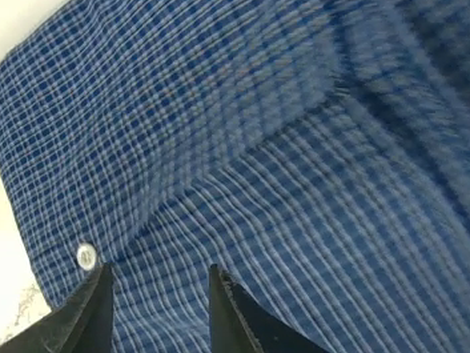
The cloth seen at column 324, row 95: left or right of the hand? right
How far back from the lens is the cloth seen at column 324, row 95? 191 millimetres
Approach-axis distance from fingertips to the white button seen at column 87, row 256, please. 72 millimetres
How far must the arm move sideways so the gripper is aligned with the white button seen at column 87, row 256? 37 millimetres left
